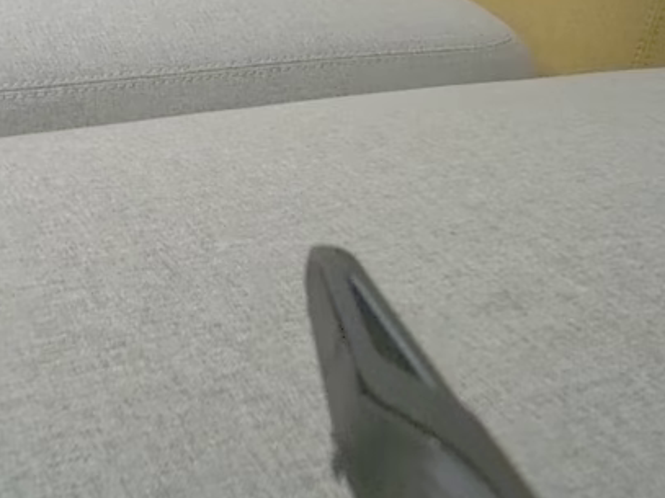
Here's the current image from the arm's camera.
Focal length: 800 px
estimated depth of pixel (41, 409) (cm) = 15.8
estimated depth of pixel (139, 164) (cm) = 27.7
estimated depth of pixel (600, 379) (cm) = 19.9
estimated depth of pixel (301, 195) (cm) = 26.2
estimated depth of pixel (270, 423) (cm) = 16.7
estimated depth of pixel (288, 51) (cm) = 54.8
